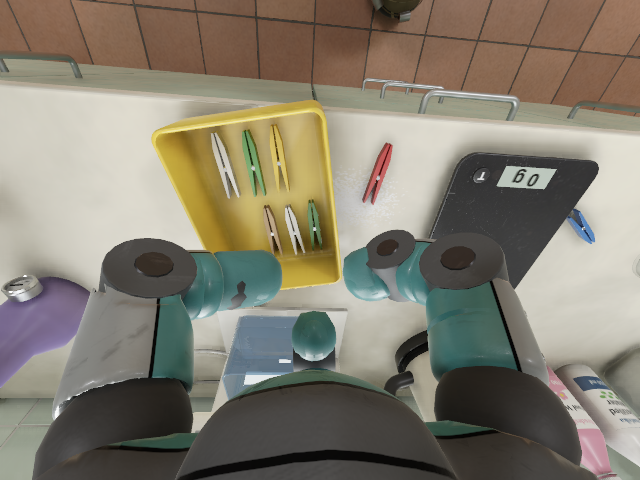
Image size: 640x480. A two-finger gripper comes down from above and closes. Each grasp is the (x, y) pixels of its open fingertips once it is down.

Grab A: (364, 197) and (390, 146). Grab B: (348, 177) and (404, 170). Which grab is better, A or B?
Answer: B

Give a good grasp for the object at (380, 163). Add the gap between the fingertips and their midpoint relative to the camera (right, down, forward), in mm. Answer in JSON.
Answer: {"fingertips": [[362, 171], [391, 177]], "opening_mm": 36, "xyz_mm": [67, -77, 294]}

